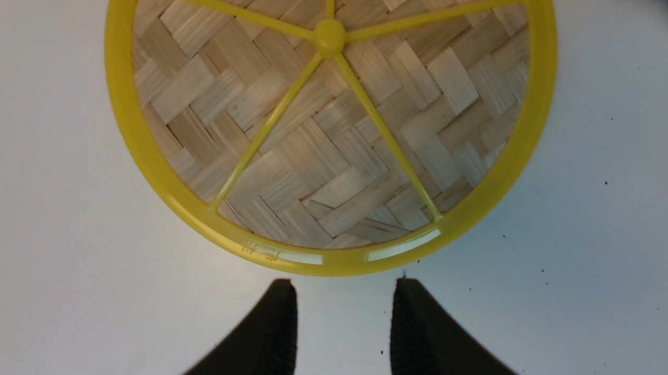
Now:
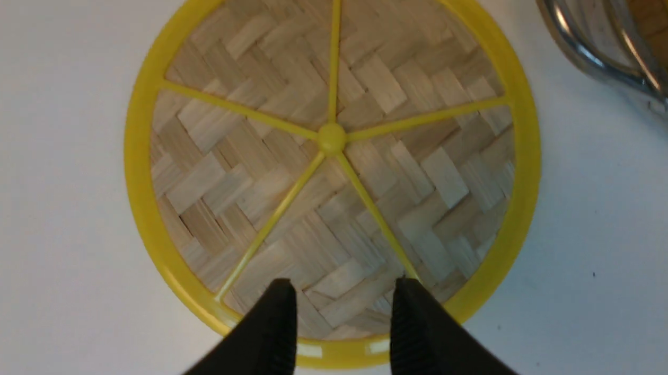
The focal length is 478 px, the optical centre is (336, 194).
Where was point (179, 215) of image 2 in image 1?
[167, 124]
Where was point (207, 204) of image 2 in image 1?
[196, 112]
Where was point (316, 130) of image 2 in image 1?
[312, 29]
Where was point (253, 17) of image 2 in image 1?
out of view
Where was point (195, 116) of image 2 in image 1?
[179, 18]
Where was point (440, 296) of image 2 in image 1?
[443, 207]
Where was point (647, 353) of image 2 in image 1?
[655, 265]
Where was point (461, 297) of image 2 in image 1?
[465, 206]
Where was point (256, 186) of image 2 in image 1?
[248, 92]
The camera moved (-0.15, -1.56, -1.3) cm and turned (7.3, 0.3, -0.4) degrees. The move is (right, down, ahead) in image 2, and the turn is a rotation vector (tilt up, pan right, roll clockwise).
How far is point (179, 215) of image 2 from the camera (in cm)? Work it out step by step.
In image 1: (167, 124)
Lens distortion: small
Corrected for the turn = (167, 124) rotated by (-7.3, -0.3, 0.4) degrees = (166, 184)
Parallax in y = 184 - 215 = -31 px
Pixels from centre = 184 - 194 = -10 px
Depth = (focal length × move down - pixels from centre × move ahead) / parallax = (478 × (-1.56) - (-10) × (-1.3)) / (-31) = (-745.68 - 13) / (-31) = -758.68 / (-31) = 24.5 cm
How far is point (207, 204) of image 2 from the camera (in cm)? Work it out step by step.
In image 1: (196, 112)
Lens distortion: small
Corrected for the turn = (196, 112) rotated by (-7.3, -0.3, 0.4) degrees = (196, 173)
Parallax in y = 173 - 204 = -31 px
Pixels from centre = 173 - 194 = -21 px
Depth = (focal length × move down - pixels from centre × move ahead) / parallax = (478 × (-1.56) - (-21) × (-1.3)) / (-31) = (-745.68 - 27.3) / (-31) = -772.98 / (-31) = 24.9 cm
